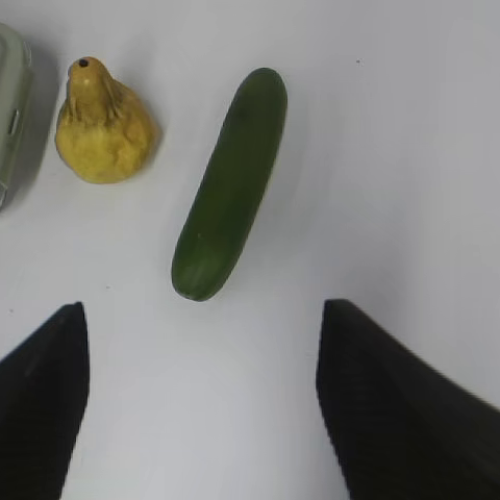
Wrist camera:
Turn the picture a full 360 degrees. Is the cucumber at <231, 179> now to the right or left of the pear at <102, 125>?
right
Laying a cloth over one half of the frame, left or right, which half leaves the pear at <102, 125> covered?
left
